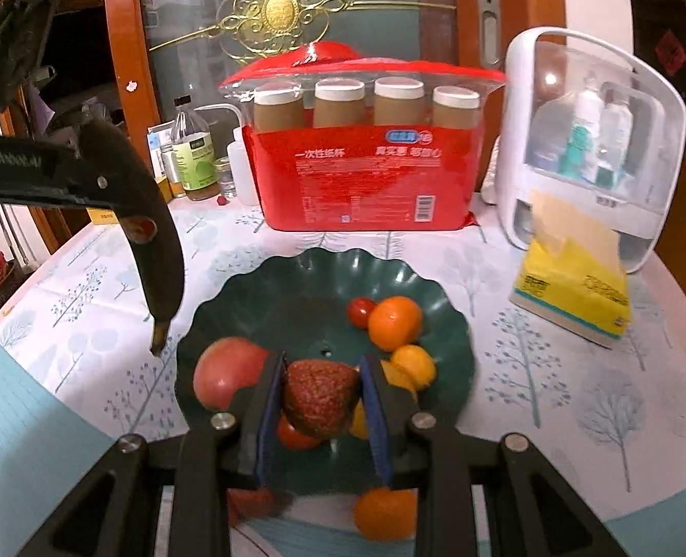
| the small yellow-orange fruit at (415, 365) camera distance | 21.2 centimetres |
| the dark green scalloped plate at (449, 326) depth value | 25.5 centimetres |
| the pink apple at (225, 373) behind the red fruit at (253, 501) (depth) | 3.5 centimetres |
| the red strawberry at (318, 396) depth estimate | 9.9 centimetres |
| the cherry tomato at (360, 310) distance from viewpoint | 26.2 centimetres |
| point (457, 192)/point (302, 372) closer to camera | Point (302, 372) |
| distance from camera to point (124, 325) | 28.8 centimetres |
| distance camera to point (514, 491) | 5.0 centimetres |
